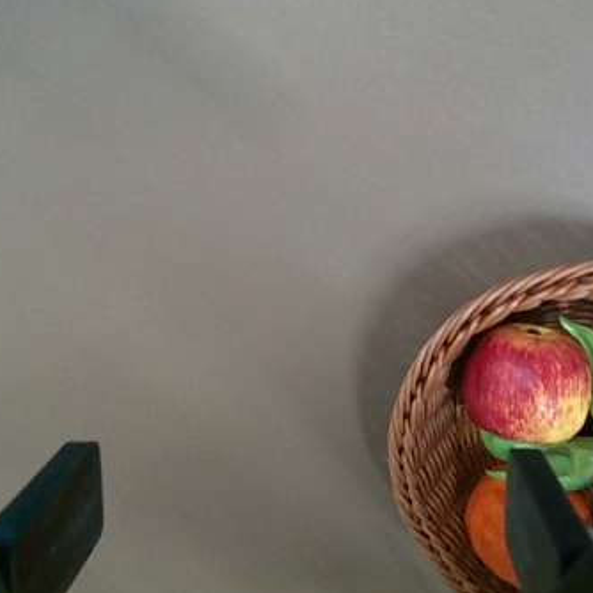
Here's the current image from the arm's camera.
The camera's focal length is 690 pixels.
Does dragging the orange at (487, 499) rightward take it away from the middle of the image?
yes

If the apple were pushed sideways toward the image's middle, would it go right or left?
left

